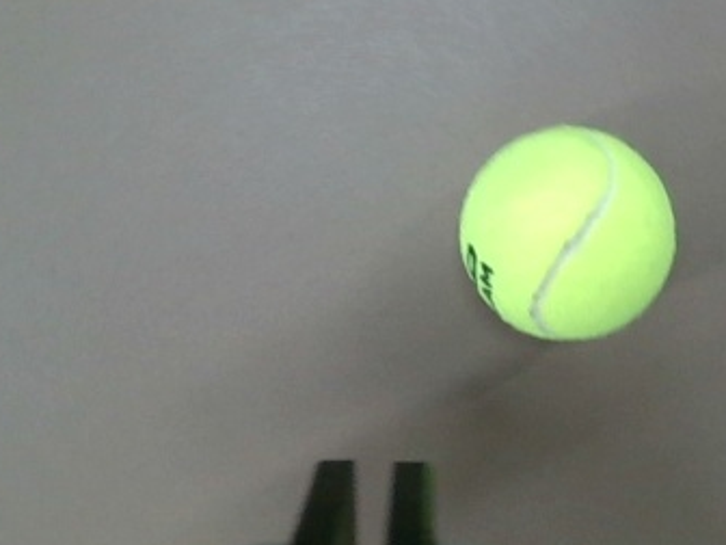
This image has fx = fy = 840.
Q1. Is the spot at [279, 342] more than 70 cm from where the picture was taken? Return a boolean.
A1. false

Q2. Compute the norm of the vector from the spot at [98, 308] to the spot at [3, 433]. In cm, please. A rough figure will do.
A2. 6 cm

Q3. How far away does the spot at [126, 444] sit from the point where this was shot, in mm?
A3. 320 mm

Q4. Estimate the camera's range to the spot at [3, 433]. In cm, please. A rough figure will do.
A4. 33 cm

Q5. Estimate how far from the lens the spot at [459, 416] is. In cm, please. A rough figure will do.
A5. 30 cm

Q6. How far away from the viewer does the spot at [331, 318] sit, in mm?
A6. 305 mm

